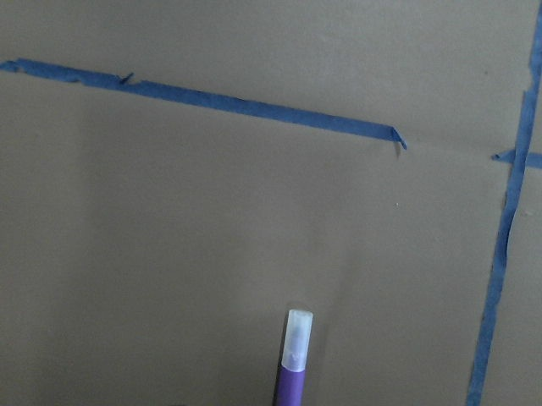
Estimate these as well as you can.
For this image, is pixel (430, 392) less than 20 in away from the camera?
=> yes
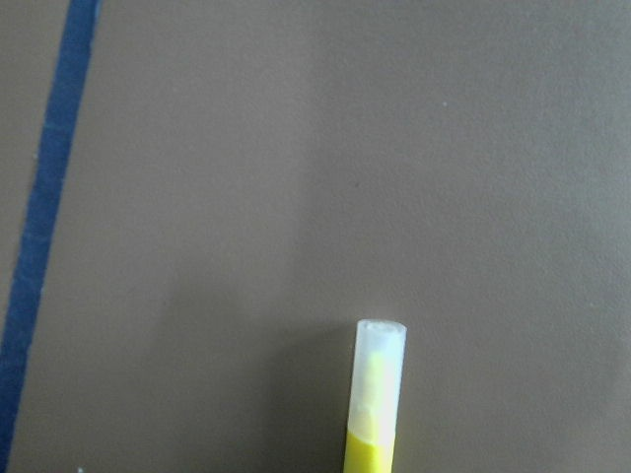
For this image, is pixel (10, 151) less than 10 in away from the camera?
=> yes
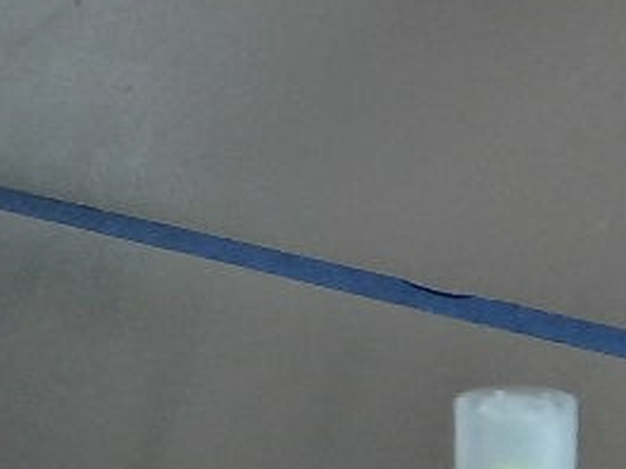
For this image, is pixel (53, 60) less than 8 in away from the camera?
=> no
